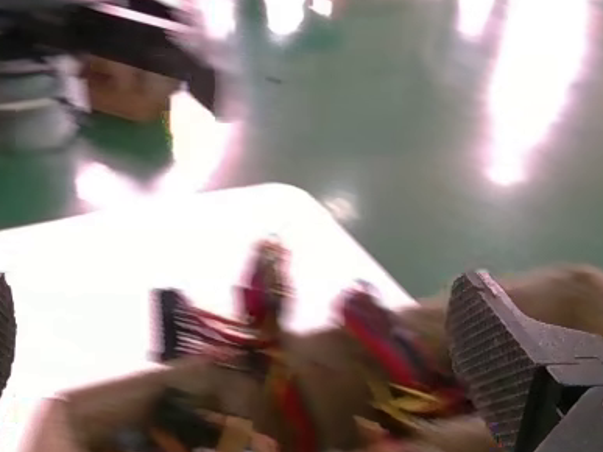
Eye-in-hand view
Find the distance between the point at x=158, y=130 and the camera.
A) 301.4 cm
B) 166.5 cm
A)
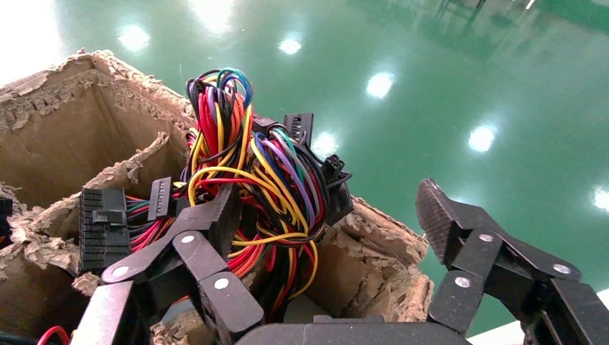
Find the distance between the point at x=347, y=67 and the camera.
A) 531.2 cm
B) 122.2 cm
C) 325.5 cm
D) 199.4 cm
D)
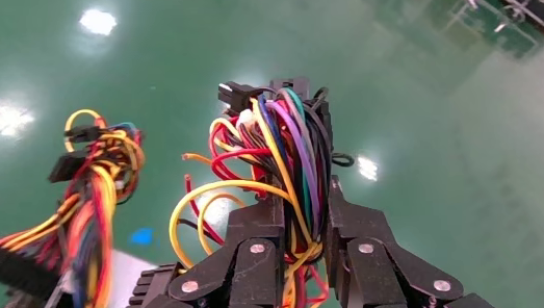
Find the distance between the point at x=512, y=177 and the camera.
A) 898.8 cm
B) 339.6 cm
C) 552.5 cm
B)
